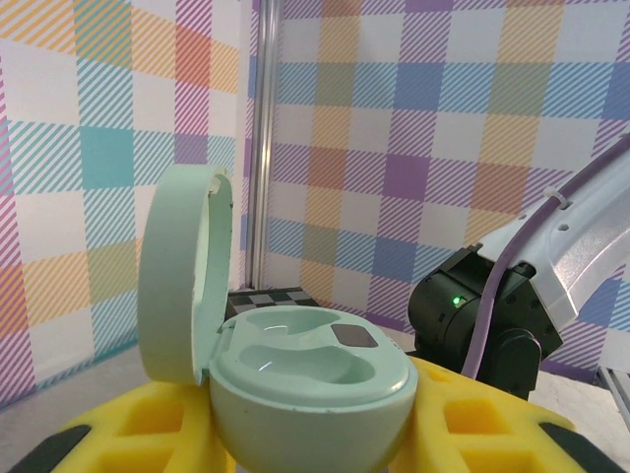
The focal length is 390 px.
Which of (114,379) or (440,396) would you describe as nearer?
(440,396)

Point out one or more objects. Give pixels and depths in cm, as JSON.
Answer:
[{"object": "corner post", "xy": [260, 148], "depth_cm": 89.6}, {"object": "mint charging case", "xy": [304, 379], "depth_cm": 6.1}]

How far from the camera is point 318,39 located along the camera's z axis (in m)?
0.82

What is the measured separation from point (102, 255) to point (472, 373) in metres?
0.56

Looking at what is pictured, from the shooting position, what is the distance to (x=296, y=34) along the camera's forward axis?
835 mm

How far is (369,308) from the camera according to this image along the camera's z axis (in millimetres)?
877

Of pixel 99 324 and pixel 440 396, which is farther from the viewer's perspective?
pixel 99 324

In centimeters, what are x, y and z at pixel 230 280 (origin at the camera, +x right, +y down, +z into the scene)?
(-18.7, 10.1, 92.1)

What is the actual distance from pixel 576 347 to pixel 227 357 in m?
0.83

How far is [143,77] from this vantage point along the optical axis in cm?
60.2

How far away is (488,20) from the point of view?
0.68m

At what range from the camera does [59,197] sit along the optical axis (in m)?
0.52

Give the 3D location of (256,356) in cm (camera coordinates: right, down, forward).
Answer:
(-1.0, 2.2, 7.3)

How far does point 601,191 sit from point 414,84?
58.0 cm

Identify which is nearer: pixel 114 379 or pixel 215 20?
pixel 114 379

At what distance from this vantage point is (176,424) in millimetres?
68

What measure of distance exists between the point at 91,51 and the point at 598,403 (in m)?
0.90

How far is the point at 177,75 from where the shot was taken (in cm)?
66.3
